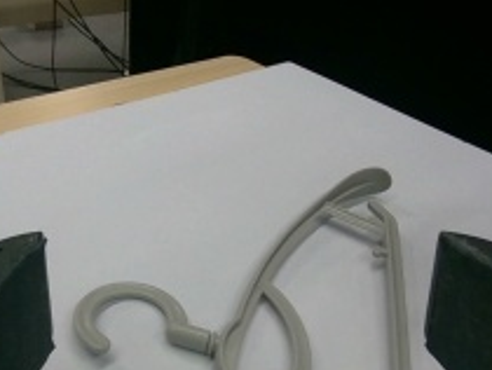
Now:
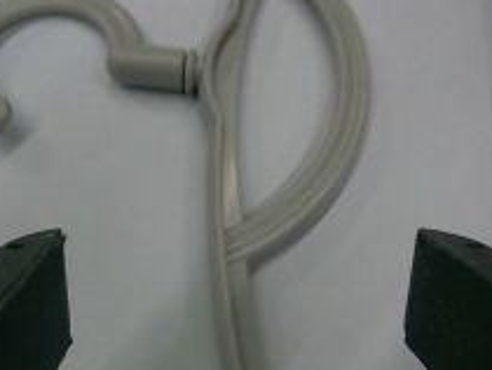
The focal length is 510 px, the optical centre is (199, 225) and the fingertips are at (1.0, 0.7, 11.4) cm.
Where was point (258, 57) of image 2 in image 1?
[250, 342]
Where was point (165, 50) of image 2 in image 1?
[200, 329]
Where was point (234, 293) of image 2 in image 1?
out of view
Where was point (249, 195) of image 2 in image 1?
out of view
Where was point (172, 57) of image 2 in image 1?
[203, 333]
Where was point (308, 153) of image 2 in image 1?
out of view
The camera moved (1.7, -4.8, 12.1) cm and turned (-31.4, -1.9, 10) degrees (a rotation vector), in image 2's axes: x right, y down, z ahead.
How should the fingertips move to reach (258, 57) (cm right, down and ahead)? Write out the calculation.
Same point in image 1: (250, 342)
Lens distortion: small
With the camera's turn undone = (250, 342) rotated by (31.4, 1.9, -10) degrees = (264, 43)
Shift in y = 43 - 57 = -14 px
Pixels from centre = 43 - 225 = -182 px
Depth = (focal length * move down - pixels from centre * move ahead) / shift = (510 * (-4.8) - (-182) * 12.1) / (-14) = (-2448 - (-2202.2)) / (-14) = -245.8 / (-14) = 17.6 cm
Right of the camera = (x - centre x) * depth / focal length = (258 - 199) * 17.6 / 510 = 2.0 cm
Down from the camera = (y - centre y) * depth / focal length = (57 - 225) * 17.6 / 510 = -5.8 cm
Offset = (right, down, depth) - fingertips = (2.0, -5.8, 17.6) - (1.0, 0.7, 11.4) = (1.0, -6.5, 6.2) cm
If I closed now, would that point be between the fingertips? no
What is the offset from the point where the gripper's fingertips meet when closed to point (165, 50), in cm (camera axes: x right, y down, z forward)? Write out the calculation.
Same point in image 1: (200, 329)
Lens distortion: small
With the camera's turn undone = (200, 329) rotated by (31.4, 1.9, -10) degrees = (211, 39)
Shift in x = 211 - 165 = 46 px
Pixels from centre = 211 - 199 = 12 px
Depth = (focal length * move right - pixels from centre * move ahead) / shift = (510 * 1.7 - 12 * 12.1) / 46 = (867 - 145.2) / 46 = 721.8 / 46 = 15.7 cm
Right of the camera = (x - centre x) * depth / focal length = (165 - 199) * 15.7 / 510 = -1.0 cm
Down from the camera = (y - centre y) * depth / focal length = (50 - 225) * 15.7 / 510 = -5.4 cm
Offset = (right, down, depth) - fingertips = (-1.0, -5.4, 15.7) - (1.0, 0.7, 11.4) = (-2.0, -6.1, 4.3) cm
If I closed now, would that point be between the fingertips? no
